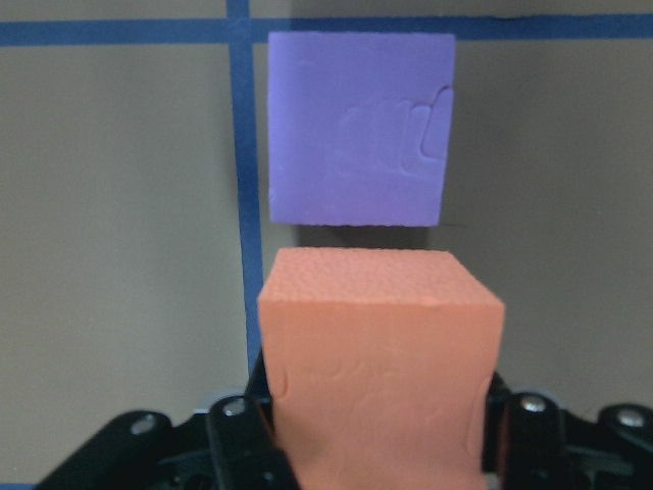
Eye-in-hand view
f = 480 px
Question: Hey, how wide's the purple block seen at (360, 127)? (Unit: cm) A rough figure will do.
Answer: roughly 6 cm

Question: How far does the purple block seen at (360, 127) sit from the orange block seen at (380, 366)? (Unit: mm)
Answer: roughly 74 mm

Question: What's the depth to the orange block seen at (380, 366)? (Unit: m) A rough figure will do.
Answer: roughly 0.12 m

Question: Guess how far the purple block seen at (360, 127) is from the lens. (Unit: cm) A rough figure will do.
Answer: roughly 15 cm

